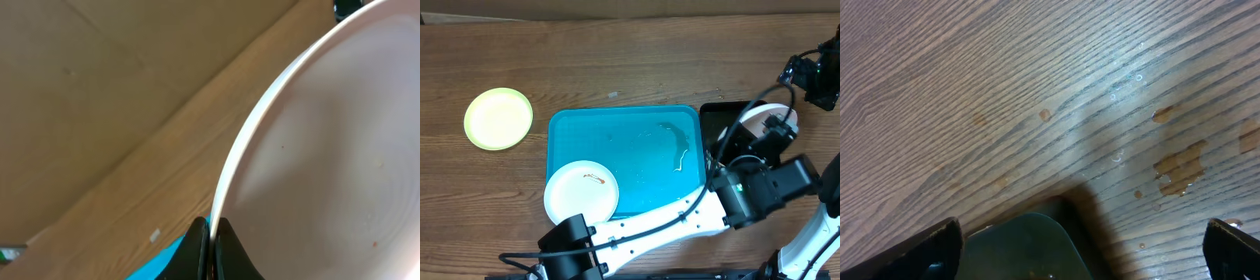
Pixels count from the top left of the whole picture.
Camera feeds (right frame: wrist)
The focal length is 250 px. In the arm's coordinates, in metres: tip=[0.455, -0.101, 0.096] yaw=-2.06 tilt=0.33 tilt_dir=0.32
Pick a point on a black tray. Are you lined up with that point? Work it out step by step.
Black tray: at (1030, 249)
Going straight down, the gripper lands at: (1114, 159)
Offset right in the image ≈ -0.053 m
Offset up in the image ≈ -0.061 m
Image right, in the arm's axes = (cos(yaw), sin(yaw)) = (cos(-2.06), sin(-2.06)) = (-0.470, -0.883)
Image up, in the arm's axes = (-sin(yaw), cos(yaw)) = (0.883, -0.470)
Move = offset right · image right + offset up · image up = -0.053 · (-0.470, -0.883) + (-0.061) · (0.883, -0.470) = (-0.029, 0.075) m
Goal = tip + move = (0.455, -0.101) + (-0.029, 0.075) = (0.426, -0.026) m
Length of the move = √((-0.029)² + 0.075²) = 0.080 m
Lined up (within 0.02 m)? 0.080 ≥ 0.02, so no
